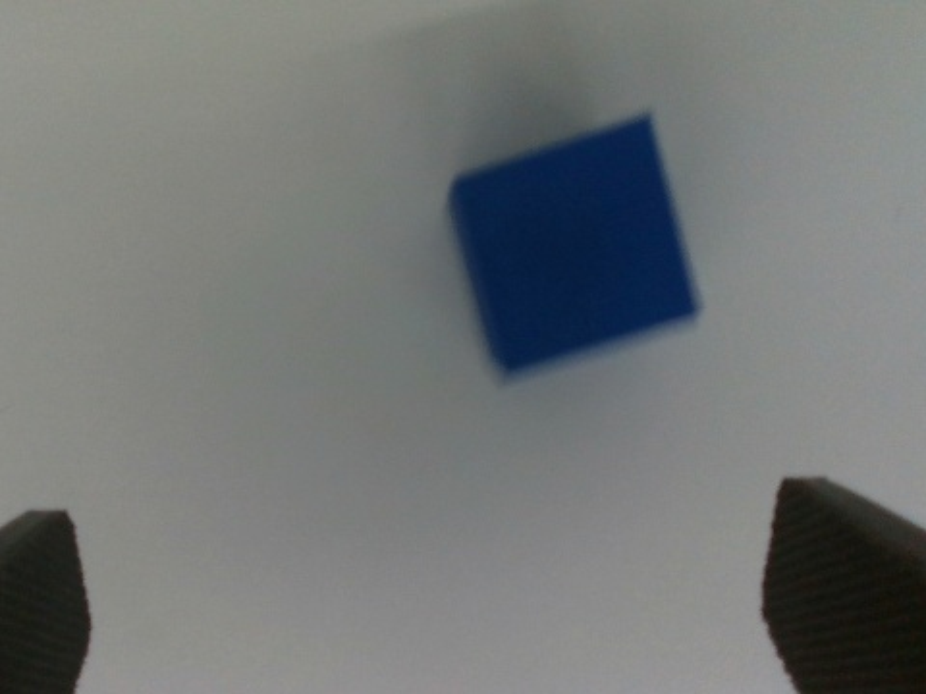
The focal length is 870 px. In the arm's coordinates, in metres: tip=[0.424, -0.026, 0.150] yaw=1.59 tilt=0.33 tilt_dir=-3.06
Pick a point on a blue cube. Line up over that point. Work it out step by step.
Blue cube: pixel (564, 211)
Where the gripper would land: (417, 418)
Error right in the picture ≈ 0.038 m
Error up in the picture ≈ 0.056 m
Picture right, in the arm's axes = (cos(yaw), sin(yaw)) = (cos(1.59), sin(1.59)) = (-0.019, 1.000)
Picture up, in the arm's axes = (-sin(yaw), cos(yaw)) = (-1.000, -0.019)
Move = error right * picture right + error up * picture up = 0.038 * (-0.019, 1.000) + 0.056 * (-1.000, -0.019) = (-0.057, 0.037) m
Goal = tip + move = (0.424, -0.026) + (-0.057, 0.037) = (0.367, 0.011) m
Length of the move = sqrt((-0.057)^2 + 0.037^2) = 0.068 m
Lined up already (within 0.02 m)? 0.068 >= 0.02, so no
